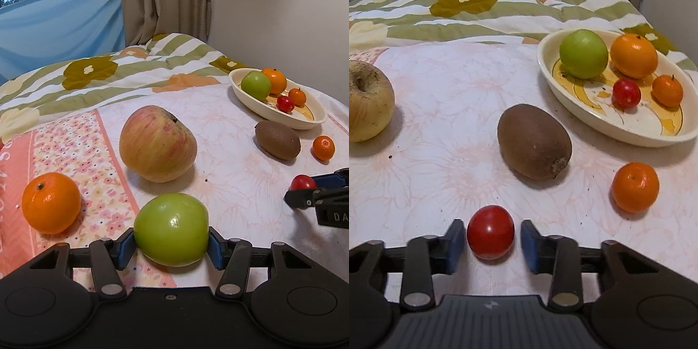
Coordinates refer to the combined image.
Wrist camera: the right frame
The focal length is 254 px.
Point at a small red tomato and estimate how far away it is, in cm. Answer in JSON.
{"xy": [491, 230], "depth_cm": 14.3}
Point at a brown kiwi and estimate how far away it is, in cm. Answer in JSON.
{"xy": [534, 141], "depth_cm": 17.1}
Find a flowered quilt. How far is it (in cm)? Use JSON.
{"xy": [466, 1], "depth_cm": 76.5}
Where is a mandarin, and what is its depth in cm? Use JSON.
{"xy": [635, 187], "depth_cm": 15.5}
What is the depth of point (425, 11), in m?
0.780
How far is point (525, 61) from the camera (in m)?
0.283
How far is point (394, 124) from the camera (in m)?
0.227
